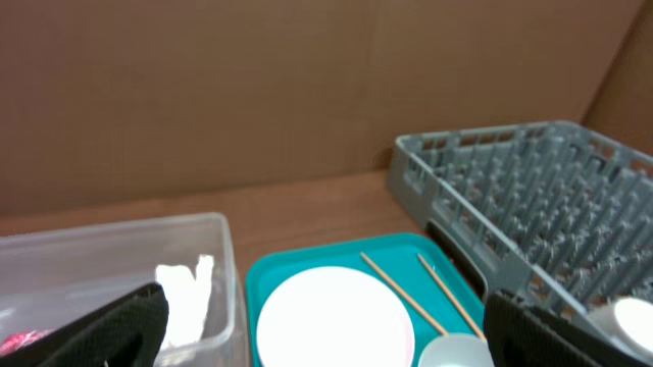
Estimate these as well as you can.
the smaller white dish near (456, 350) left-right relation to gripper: Right.
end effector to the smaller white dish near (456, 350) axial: 181 mm.
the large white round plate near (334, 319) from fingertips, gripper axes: 8 mm to the right, 269 mm down, 233 mm forward.
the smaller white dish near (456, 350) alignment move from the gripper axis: 146 mm to the right, 260 mm down.
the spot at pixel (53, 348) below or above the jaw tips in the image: Below.
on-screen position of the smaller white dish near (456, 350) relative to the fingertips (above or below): Below.
